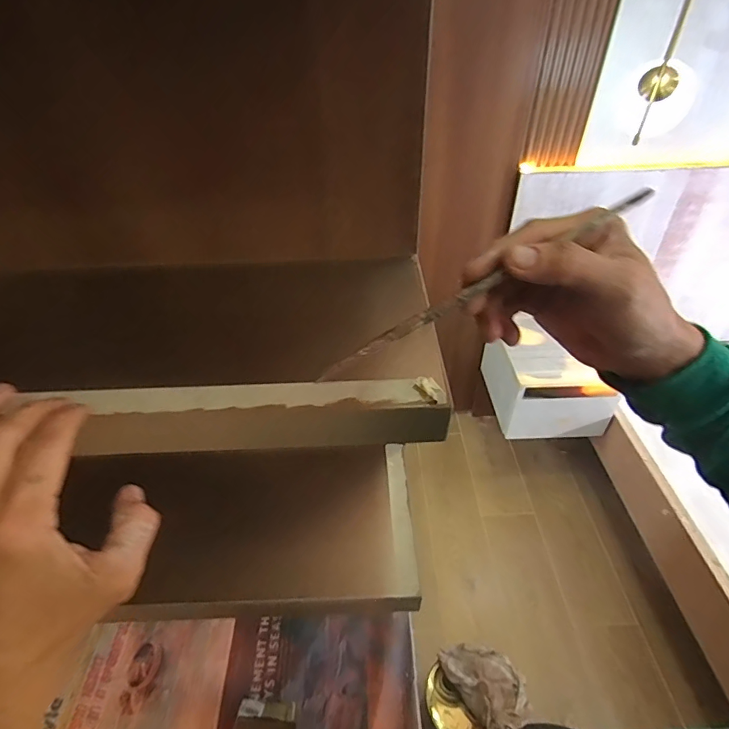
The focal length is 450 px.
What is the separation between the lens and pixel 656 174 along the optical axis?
4.296ft

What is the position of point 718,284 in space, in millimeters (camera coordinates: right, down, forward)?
(1326, -301, 1682)

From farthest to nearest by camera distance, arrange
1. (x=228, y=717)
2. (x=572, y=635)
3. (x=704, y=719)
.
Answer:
1. (x=572, y=635)
2. (x=704, y=719)
3. (x=228, y=717)

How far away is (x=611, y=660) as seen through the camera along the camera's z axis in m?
1.292

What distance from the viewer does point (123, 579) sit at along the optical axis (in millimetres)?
237

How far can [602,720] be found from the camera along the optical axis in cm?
120.2

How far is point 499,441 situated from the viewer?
1.891 m

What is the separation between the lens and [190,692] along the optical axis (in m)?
0.602

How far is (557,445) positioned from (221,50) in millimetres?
1843

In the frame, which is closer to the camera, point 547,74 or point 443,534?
point 547,74

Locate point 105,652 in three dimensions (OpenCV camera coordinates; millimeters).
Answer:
(-368, 410, 638)

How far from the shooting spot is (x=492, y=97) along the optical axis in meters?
1.182

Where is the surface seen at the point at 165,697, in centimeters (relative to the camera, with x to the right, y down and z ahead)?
(-26.5, 44.4, 59.8)

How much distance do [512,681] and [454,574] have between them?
695 mm

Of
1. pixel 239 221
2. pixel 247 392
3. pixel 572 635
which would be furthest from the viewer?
pixel 572 635

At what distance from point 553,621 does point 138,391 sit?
60.21 inches

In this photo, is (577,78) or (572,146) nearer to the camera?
(577,78)

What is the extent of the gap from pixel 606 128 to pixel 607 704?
1633mm

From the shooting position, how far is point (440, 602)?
1.444 metres

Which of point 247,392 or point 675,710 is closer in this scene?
point 247,392

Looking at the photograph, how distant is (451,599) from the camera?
1.457 meters

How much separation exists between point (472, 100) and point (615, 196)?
0.522 metres

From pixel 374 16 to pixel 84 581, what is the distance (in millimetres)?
395
